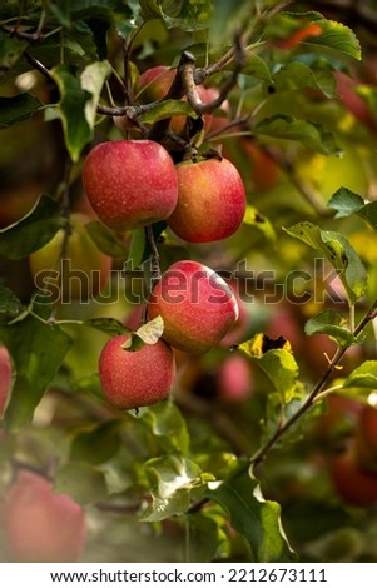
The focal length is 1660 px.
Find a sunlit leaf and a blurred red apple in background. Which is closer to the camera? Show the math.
Sunlit leaf: pixel (254, 518), depth ≈ 122.4 cm
Blurred red apple in background: pixel (43, 522), depth ≈ 142.2 cm
Comparison: 122.4 < 142.2
Closer: sunlit leaf
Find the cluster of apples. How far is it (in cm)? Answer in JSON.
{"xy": [185, 284], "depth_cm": 112.1}
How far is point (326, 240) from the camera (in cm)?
115.8
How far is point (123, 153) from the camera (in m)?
1.091
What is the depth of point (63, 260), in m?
1.320
